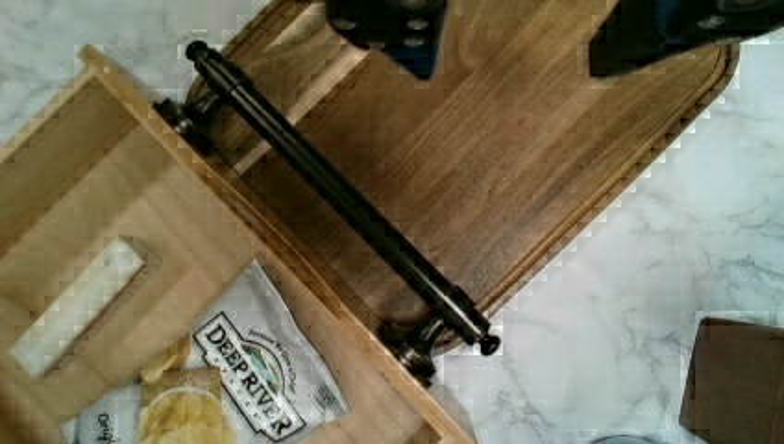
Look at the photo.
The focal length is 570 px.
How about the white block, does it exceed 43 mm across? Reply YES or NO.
NO
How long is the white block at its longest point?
116 mm
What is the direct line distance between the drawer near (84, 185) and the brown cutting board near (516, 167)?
346 mm
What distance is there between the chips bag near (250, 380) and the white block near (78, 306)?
137 mm
